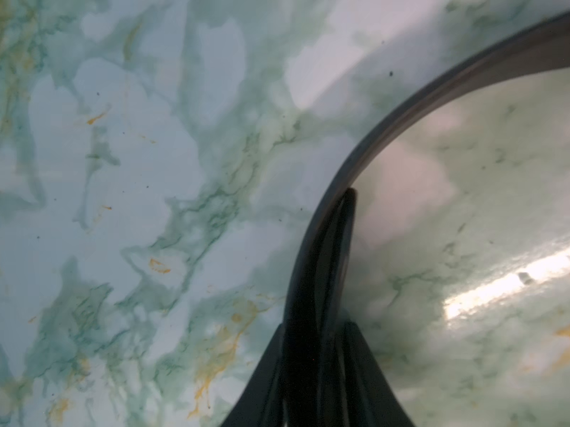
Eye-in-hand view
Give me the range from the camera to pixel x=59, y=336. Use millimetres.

154 millimetres.

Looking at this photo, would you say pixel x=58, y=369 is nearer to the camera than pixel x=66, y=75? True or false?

False.

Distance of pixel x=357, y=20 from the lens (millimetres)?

75 millimetres.

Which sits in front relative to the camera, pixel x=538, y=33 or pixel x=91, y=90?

Pixel x=538, y=33.

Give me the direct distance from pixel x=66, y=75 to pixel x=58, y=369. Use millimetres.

153 millimetres.

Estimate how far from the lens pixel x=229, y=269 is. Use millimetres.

109 millimetres.

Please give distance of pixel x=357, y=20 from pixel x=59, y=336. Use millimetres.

211 millimetres.

